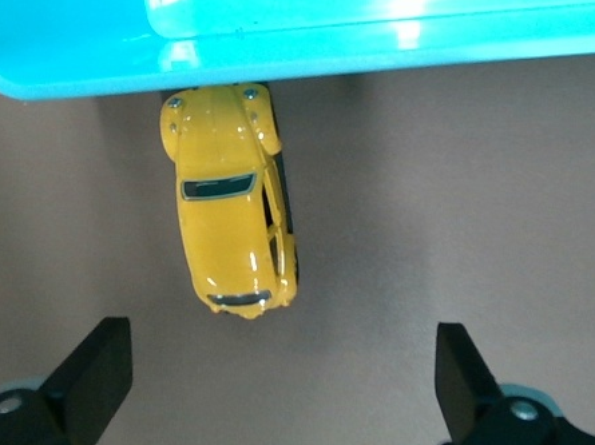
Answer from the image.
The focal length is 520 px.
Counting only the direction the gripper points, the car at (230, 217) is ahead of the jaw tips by 45 mm.
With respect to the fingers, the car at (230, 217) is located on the left.
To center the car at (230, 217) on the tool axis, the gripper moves 24 mm to the left and 34 mm up.
